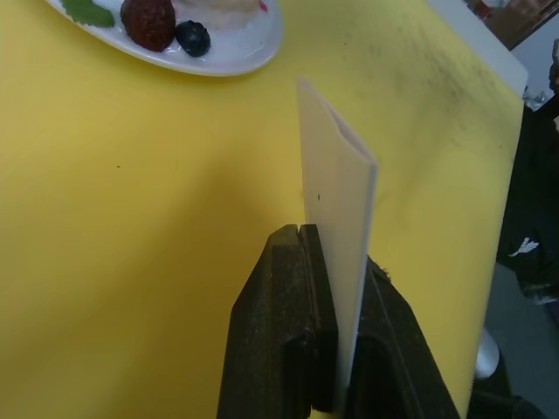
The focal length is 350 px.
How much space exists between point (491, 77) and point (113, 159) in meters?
0.414

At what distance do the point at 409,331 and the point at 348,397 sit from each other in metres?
0.016

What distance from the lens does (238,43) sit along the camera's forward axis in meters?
0.155

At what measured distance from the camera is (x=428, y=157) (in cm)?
22.0

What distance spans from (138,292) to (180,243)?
2.0 centimetres

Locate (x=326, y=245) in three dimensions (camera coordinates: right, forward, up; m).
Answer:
(0.010, 0.072, -0.008)

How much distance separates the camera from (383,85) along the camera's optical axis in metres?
0.236

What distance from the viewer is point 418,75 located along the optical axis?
27.5 cm

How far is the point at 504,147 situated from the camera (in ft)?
0.973

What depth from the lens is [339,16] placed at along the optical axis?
0.252 m

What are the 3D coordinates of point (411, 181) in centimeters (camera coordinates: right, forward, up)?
(7.7, 19.7, 1.5)

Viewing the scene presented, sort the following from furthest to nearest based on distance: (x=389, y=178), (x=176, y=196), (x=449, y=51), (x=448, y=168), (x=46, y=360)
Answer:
(x=449, y=51) → (x=448, y=168) → (x=389, y=178) → (x=176, y=196) → (x=46, y=360)

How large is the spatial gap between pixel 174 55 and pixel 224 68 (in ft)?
0.076

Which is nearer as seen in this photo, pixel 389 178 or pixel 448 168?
pixel 389 178

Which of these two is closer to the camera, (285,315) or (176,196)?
(285,315)

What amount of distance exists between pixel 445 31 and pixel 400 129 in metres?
0.229

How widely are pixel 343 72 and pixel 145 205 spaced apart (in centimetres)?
15.9

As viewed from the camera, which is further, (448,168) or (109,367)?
(448,168)

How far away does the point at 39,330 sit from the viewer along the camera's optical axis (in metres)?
0.084

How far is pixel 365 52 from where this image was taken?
0.246 metres

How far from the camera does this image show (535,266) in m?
0.814

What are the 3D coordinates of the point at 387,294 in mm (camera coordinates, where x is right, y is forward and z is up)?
(22, 68, -17)

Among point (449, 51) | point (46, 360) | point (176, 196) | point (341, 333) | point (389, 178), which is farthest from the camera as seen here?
point (449, 51)
